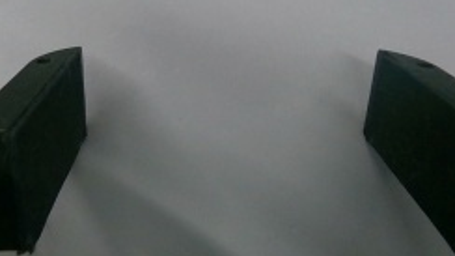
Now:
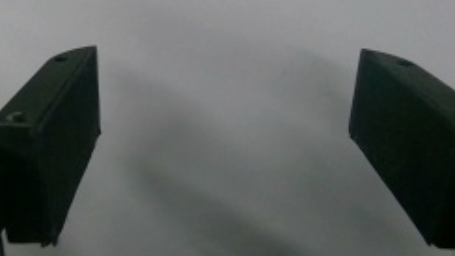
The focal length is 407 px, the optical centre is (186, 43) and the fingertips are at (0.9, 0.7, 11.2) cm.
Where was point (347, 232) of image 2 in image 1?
out of view
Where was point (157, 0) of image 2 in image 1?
[166, 4]
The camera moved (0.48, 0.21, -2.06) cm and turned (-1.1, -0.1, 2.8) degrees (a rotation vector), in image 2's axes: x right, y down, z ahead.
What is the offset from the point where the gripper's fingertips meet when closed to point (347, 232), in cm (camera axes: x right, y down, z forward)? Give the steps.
In image 1: out of view, so can't triangulate
Depth: about 10.5 cm
Right of the camera = (x - centre x) * depth / focal length = (347 - 186) * 10.5 / 407 = 4.2 cm
Down from the camera = (y - centre y) * depth / focal length = (232 - 43) * 10.5 / 407 = 4.9 cm
From the fingertips = (right, down, depth) - fingertips = (4.2, 4.9, 10.5) - (0.9, 0.7, 11.2) = (3.3, 4.2, -0.7) cm
Between the fingers? no
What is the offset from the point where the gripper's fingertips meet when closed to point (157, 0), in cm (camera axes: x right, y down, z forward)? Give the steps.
In image 1: (166, 4)
Lens distortion: small
With the camera's turn undone = (166, 4) rotated by (1.1, 0.1, -2.8) degrees = (165, -3)
Shift in x = 165 - 157 = 8 px, too small to triangulate
Depth: about 14.3 cm
Right of the camera = (x - centre x) * depth / focal length = (157 - 186) * 14.3 / 407 = -1.0 cm
Down from the camera = (y - centre y) * depth / focal length = (0 - 43) * 14.3 / 407 = -1.5 cm
From the fingertips = (right, down, depth) - fingertips = (-1.0, -1.5, 14.3) - (0.9, 0.7, 11.2) = (-1.9, -2.2, 3.1) cm
Between the fingers? no
